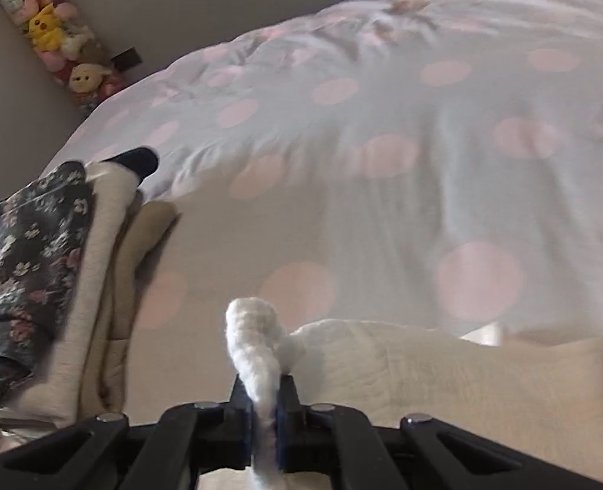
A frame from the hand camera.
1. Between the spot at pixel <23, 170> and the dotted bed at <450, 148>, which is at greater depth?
I think the spot at pixel <23, 170>.
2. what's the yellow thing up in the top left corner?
It's a yellow plush toy that looks like Pikachu.
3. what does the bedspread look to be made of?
soft woven fabric
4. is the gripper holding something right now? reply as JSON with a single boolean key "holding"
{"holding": true}
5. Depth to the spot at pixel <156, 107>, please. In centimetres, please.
Its depth is about 81 cm.
